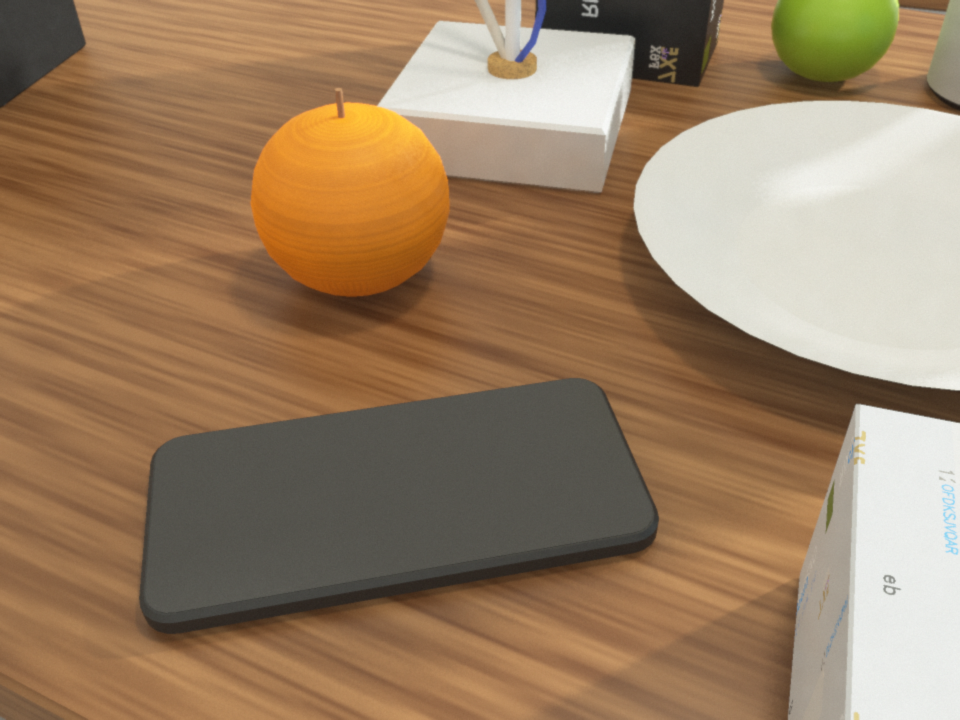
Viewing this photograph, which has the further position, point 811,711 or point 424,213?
point 424,213

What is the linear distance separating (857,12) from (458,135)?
209mm

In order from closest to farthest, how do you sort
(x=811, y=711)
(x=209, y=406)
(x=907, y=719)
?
(x=907, y=719) < (x=811, y=711) < (x=209, y=406)

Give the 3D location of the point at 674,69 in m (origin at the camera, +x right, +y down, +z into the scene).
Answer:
(0.102, -0.152, 0.499)

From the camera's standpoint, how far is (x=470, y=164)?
0.426 metres

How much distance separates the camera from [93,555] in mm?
275

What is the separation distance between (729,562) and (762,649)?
28 mm

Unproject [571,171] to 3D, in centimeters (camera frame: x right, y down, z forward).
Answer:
(4.0, -8.2, 41.6)

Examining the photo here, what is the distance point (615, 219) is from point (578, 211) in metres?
0.017

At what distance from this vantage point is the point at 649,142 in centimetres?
45.7

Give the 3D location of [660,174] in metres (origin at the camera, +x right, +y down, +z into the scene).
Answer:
(0.074, -0.076, 0.392)

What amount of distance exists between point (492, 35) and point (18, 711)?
0.334 metres

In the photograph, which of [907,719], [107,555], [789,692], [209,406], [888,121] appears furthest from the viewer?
[888,121]

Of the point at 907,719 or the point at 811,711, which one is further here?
the point at 811,711

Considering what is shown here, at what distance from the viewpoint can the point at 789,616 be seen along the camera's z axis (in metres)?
0.256

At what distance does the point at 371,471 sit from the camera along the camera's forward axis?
28.7 cm

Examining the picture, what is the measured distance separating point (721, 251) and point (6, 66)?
376mm

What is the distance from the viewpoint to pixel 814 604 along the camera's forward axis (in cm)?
22.6

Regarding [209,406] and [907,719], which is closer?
[907,719]

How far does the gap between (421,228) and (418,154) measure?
2.6 centimetres

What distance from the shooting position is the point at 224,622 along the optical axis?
254 millimetres

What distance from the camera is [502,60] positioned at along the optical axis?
0.444m

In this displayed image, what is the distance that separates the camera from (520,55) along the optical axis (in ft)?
1.439
